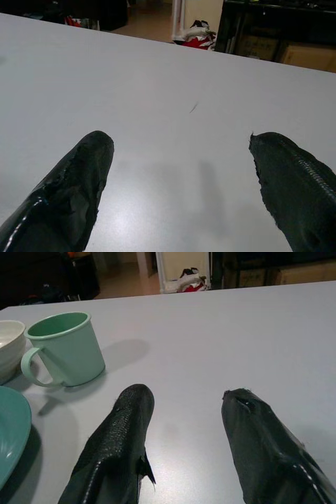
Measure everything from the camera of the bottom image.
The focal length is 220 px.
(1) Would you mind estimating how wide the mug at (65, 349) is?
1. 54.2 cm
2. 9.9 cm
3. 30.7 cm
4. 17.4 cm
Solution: 2
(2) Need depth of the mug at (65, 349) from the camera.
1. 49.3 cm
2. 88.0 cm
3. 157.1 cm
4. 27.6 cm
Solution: 4
